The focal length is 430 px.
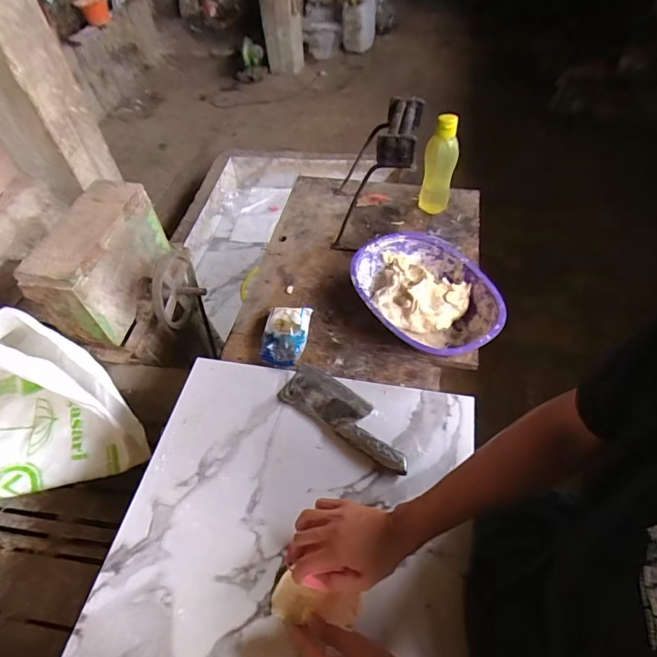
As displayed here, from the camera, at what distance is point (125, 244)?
1020 mm

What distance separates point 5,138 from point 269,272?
1.332 m

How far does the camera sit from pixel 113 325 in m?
1.000

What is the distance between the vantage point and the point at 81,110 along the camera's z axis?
1611 mm

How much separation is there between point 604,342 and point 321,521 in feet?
5.194

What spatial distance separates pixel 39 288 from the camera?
88.7 cm

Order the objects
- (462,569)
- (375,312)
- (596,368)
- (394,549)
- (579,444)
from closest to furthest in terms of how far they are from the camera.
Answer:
1. (579,444)
2. (394,549)
3. (462,569)
4. (375,312)
5. (596,368)

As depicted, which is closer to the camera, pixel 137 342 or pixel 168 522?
pixel 168 522

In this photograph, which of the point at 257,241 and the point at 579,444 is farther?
the point at 257,241

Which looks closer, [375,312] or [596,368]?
[375,312]

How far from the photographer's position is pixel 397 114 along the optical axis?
87.2 cm

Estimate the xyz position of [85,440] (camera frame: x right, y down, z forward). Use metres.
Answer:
(-0.550, 0.254, 0.968)

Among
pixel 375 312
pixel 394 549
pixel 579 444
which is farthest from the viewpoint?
pixel 375 312

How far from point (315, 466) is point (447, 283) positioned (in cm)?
41.5

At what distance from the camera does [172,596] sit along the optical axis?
0.566m

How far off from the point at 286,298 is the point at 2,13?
1.326 metres

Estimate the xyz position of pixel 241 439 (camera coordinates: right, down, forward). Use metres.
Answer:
(-0.142, 0.180, 0.695)

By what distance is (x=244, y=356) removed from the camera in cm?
79.7

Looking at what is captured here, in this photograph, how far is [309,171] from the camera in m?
2.381

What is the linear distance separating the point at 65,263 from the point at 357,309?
0.605m

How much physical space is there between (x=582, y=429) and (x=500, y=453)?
0.291 ft

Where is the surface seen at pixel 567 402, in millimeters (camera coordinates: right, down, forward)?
(240, 75, 429)

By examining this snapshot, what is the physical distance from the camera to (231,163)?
238.9cm
